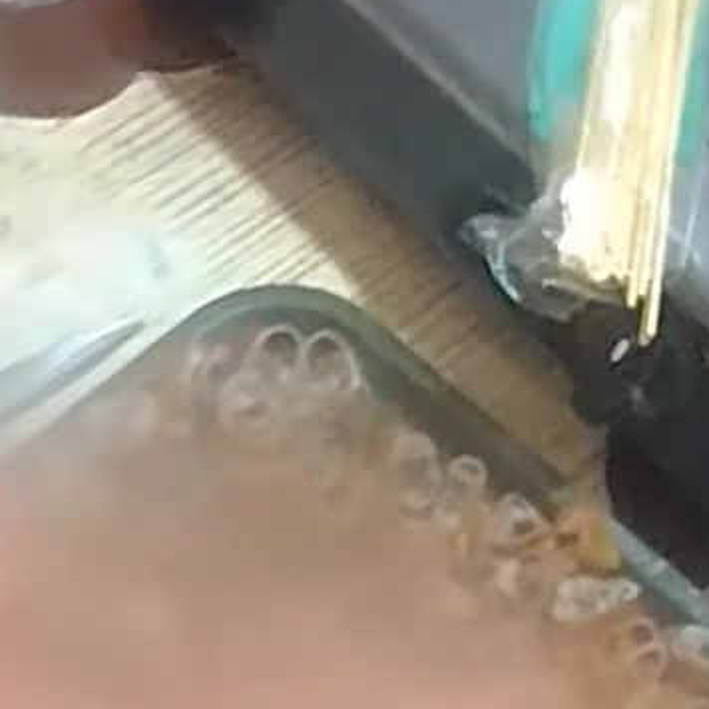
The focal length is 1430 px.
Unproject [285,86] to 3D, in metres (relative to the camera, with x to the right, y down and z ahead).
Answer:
(-0.030, -0.117, 0.628)

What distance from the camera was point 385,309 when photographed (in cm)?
58.2

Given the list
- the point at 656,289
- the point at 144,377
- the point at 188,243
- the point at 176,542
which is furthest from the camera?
the point at 188,243

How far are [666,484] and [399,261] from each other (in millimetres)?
147

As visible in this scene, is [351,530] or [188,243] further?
[188,243]

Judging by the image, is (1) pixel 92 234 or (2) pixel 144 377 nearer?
(2) pixel 144 377

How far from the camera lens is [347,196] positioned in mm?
599

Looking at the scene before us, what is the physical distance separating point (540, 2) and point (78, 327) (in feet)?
0.738

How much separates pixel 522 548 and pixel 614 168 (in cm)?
14.2

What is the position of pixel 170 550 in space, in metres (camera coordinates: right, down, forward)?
(-0.061, 0.065, 0.479)

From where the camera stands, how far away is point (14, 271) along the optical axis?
1.944 feet

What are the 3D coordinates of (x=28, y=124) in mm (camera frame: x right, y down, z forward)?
(-141, -100, 634)

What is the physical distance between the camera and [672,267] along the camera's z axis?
16.60 inches

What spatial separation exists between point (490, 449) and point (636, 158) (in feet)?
0.430

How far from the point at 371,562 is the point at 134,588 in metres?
0.080

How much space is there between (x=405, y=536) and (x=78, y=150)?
9.40 inches

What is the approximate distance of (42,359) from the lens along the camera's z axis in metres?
0.571

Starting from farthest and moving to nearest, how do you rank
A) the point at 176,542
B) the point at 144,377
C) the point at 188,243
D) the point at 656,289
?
the point at 188,243 > the point at 144,377 > the point at 176,542 > the point at 656,289

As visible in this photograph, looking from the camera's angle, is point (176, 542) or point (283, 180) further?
point (283, 180)

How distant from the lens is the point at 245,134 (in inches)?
24.67

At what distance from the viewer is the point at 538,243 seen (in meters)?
0.424

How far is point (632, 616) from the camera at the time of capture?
0.474 meters

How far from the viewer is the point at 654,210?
1.419 feet
